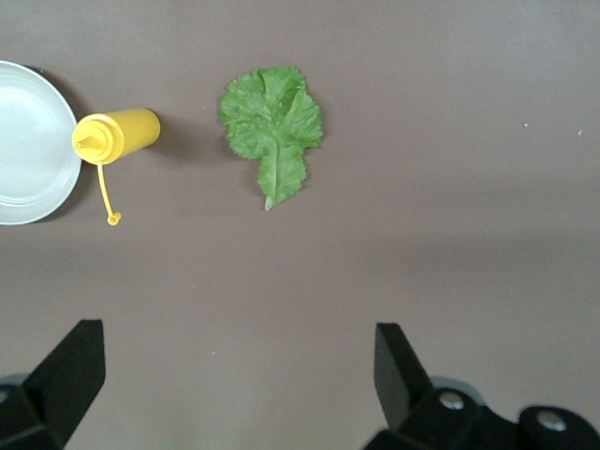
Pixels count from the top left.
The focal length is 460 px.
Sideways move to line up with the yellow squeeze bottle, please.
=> 5.5 inches to the left.
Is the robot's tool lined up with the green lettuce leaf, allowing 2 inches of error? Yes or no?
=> No.
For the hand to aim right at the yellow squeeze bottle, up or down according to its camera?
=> Up.
